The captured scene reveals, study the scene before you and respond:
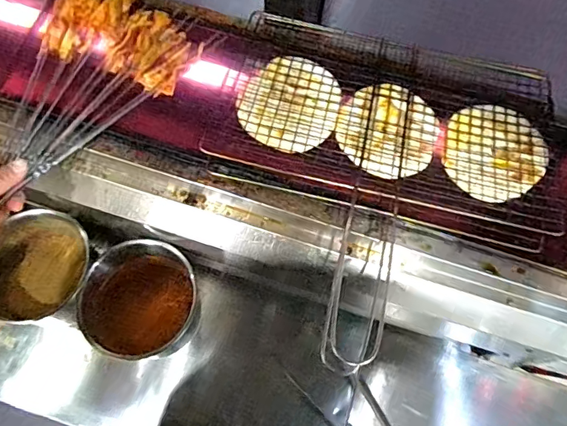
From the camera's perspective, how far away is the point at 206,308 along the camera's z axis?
2.323 ft

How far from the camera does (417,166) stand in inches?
20.69

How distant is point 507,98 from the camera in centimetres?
60.6

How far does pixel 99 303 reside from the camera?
676 millimetres

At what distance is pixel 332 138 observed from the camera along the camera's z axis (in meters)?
0.541

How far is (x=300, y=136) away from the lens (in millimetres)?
531

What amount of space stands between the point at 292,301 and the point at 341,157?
264 mm

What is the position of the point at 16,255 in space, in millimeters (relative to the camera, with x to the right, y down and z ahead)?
(-391, 63, 694)

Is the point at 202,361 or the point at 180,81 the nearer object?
the point at 180,81

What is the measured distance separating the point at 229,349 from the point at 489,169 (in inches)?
17.08

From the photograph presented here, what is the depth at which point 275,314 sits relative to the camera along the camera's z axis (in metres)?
0.705

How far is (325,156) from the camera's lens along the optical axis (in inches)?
21.15

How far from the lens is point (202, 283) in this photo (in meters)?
0.706

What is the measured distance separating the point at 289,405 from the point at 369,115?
0.415m

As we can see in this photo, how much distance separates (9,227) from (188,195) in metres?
0.285

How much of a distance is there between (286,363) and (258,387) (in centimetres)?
5.3

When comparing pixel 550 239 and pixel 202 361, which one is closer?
pixel 550 239

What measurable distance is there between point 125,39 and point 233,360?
467 millimetres

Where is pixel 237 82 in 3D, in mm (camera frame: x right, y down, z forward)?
(-55, -157, 572)

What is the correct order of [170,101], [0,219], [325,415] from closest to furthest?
[0,219] < [170,101] < [325,415]

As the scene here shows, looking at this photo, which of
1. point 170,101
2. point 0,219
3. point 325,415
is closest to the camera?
point 0,219

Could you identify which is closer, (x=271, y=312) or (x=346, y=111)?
(x=346, y=111)

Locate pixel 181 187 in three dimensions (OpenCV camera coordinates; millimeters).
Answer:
(-128, -32, 593)
